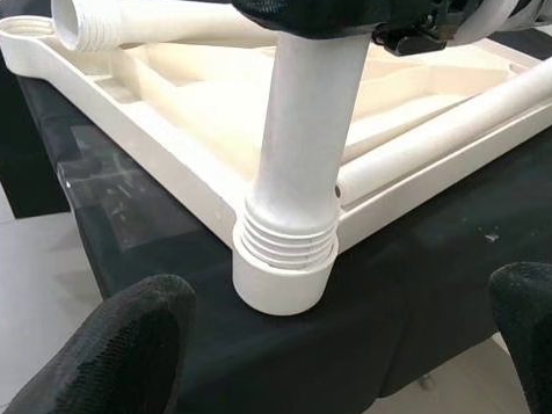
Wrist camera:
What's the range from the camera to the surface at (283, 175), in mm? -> The surface at (283, 175) sits about 210 mm away.
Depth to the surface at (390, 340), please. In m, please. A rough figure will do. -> About 0.28 m.
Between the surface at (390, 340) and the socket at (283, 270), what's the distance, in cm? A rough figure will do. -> They're about 10 cm apart.
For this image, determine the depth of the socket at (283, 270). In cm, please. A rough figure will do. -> It's about 23 cm away.
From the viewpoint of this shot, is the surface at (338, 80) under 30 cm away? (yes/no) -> yes
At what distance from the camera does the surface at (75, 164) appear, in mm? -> About 340 mm from the camera.
